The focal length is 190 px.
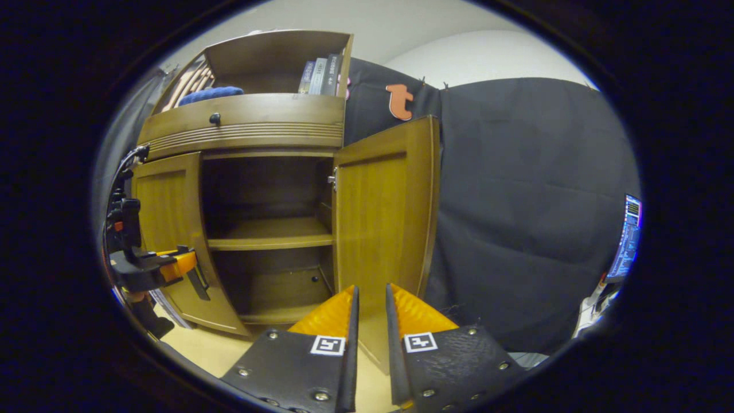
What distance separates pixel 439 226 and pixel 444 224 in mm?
45

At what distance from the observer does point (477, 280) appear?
29.20 inches

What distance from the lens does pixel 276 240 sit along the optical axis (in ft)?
1.273

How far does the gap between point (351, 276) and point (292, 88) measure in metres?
0.861

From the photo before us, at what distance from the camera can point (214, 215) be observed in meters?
0.526

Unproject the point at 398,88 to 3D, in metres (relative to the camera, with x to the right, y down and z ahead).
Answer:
(0.189, -0.840, 0.867)

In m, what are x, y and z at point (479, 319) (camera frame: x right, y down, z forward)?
(0.591, 0.650, 0.669)

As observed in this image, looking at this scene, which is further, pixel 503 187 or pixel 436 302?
pixel 436 302

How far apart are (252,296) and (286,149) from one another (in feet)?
1.877

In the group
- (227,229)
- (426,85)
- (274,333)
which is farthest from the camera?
(426,85)

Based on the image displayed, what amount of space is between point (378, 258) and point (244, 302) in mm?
573

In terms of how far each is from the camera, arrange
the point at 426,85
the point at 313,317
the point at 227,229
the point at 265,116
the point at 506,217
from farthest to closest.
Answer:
the point at 426,85
the point at 506,217
the point at 227,229
the point at 265,116
the point at 313,317

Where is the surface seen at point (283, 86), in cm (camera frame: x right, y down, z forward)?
(-37.5, -62.9, 57.3)

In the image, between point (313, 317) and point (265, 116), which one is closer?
point (313, 317)

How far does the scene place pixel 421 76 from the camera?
1.004 meters

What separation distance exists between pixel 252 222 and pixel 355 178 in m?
0.448

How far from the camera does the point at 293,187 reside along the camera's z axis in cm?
65.7

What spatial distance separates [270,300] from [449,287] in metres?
0.937

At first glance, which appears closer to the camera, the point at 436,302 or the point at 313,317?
the point at 313,317

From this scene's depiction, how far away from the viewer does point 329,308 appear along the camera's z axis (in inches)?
4.08

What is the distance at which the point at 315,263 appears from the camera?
769 millimetres

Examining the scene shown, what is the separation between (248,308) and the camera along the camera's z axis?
16.69 inches

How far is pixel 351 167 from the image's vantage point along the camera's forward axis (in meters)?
0.279
